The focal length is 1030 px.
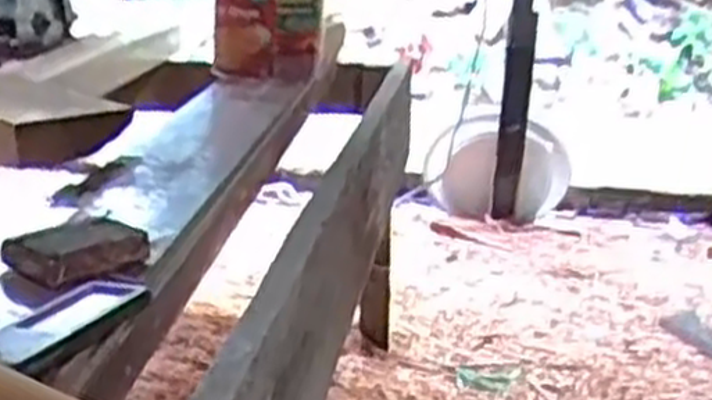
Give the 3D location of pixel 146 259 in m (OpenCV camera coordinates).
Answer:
(-0.132, 0.037, 0.646)

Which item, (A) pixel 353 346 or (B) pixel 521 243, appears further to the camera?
(B) pixel 521 243

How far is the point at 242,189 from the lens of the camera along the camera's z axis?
2.744 feet

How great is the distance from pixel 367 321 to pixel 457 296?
0.348 m

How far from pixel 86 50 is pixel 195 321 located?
1.517ft

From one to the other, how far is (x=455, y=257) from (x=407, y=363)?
0.531 meters

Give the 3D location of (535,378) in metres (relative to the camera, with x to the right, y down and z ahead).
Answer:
(0.305, 0.304, 1.760)

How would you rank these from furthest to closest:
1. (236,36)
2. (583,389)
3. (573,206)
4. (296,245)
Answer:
(573,206) → (583,389) → (236,36) → (296,245)

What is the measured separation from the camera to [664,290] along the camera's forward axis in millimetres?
2082

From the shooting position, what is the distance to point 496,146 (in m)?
2.406

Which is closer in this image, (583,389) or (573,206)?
(583,389)

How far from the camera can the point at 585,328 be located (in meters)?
1.973

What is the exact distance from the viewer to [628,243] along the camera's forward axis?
2.412 m

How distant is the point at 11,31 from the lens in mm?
1614

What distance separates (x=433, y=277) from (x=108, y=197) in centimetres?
143.7

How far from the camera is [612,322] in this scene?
1.966 meters

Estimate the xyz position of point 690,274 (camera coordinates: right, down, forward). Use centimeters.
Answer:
(70.3, 15.7, 219.6)

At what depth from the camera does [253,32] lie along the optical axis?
1298 mm

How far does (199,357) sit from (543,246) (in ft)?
3.411

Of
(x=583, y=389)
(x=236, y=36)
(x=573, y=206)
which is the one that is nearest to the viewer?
(x=236, y=36)

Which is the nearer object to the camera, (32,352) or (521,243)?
(32,352)

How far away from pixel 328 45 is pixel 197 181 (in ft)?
2.449

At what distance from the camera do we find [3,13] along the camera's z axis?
1616 millimetres
